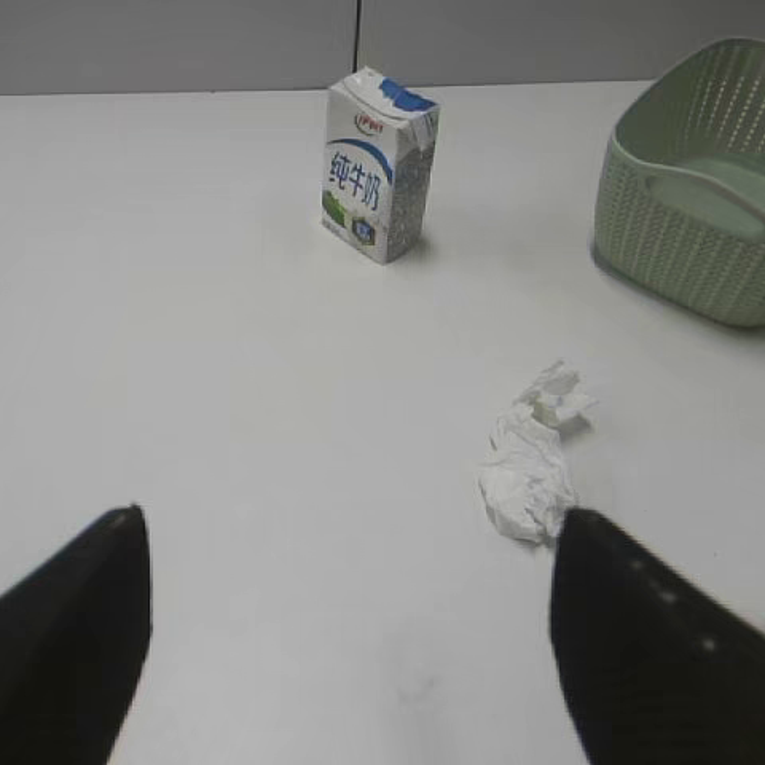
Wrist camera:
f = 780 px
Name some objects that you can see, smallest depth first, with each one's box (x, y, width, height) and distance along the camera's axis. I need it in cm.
crumpled white tissue: [480, 360, 116, 183]; 40.9 cm
milk carton: [322, 67, 118, 196]; 46.9 cm

